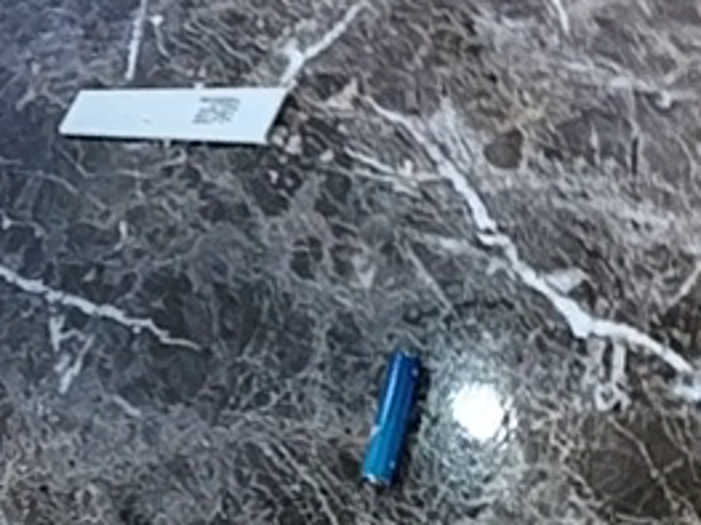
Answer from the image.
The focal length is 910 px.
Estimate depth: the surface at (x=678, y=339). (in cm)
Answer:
About 25.9 centimetres
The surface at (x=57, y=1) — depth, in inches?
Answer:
About 22.2 inches
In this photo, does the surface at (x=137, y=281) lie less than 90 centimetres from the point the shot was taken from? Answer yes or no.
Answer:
Yes
